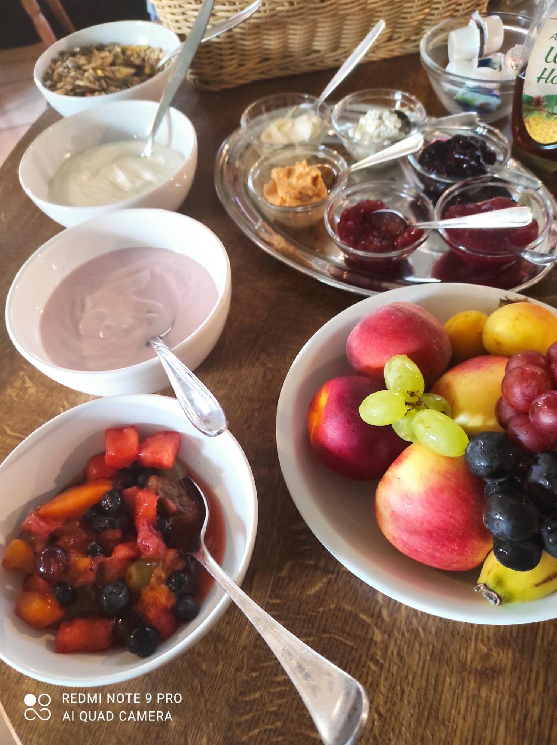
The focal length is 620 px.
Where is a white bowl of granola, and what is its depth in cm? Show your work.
Pixel: (111, 62)
Opposite edges: (36, 85), (178, 44)
Size in the image = sqrt((178 - 36)^2 + (85 - 44)^2) = 148 px
Real size ≈ 16.0 cm
Distance = focal length * real size / size in the image = 620 * 16.0 / 148 = 67.0 cm
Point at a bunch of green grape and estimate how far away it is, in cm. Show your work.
Pixel: (413, 409)
Opposite edges: (383, 374), (463, 453)
Size in the image = sqrt((463 - 383)^2 + (453 - 374)^2) = 112 px
Real size ≈ 6.8 cm
Distance = focal length * real size / size in the image = 620 * 6.8 / 112 = 37.6 cm
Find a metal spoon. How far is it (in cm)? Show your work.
Pixel: (190, 391)
Opposite edges: (153, 336), (219, 433)
Size in the image = sqrt((219 - 153)^2 + (433 - 336)^2) = 117 px
Real size ≈ 7.6 cm
Distance = focal length * real size / size in the image = 620 * 7.6 / 117 = 40.3 cm
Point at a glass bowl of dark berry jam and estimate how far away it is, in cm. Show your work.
Pixel: (377, 223)
Opposite edges: (328, 232), (432, 212)
Size in the image = sqrt((432 - 328)^2 + (232 - 212)^2) = 106 px
Real size ≈ 9.3 cm
Distance = focal length * real size / size in the image = 620 * 9.3 / 106 = 54.4 cm
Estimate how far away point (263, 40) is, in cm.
66.8
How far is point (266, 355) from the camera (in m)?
0.51
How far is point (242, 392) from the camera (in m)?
0.48
